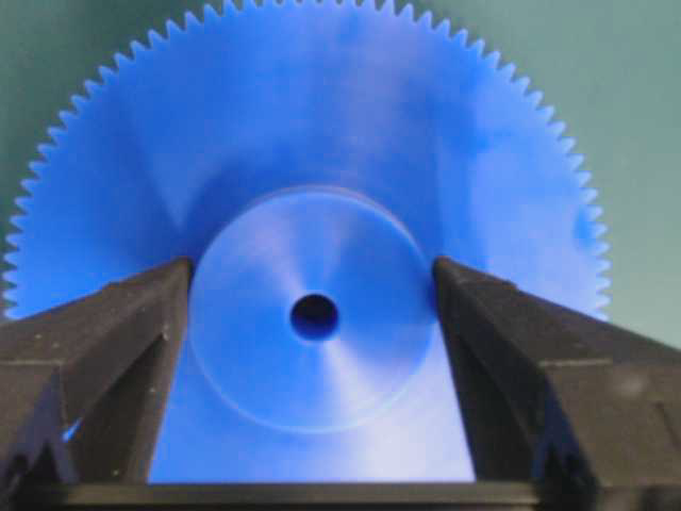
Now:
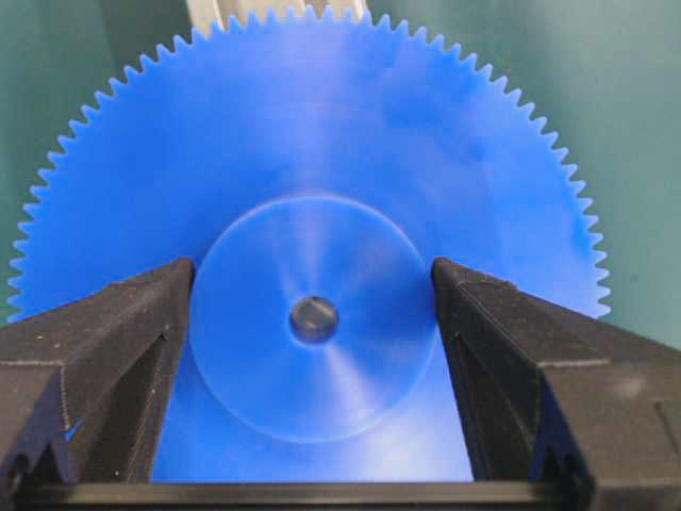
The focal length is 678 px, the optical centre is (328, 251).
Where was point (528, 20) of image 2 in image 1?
out of view
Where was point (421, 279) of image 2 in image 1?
moved
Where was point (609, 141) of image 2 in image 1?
out of view
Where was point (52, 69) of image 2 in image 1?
out of view
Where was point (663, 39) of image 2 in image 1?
out of view
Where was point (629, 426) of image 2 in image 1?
on the gripper
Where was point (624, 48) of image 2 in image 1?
out of view
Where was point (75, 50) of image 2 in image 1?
out of view
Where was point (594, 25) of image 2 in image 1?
out of view
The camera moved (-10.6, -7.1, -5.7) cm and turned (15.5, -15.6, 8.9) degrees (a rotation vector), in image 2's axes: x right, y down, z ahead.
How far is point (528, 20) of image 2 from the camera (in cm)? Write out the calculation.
In image 1: out of view, so can't triangulate
Depth by eye ~ 24.9 cm
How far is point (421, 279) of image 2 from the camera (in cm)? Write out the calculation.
In image 1: it moved, so can't triangulate
Depth by eye ~ 15.6 cm
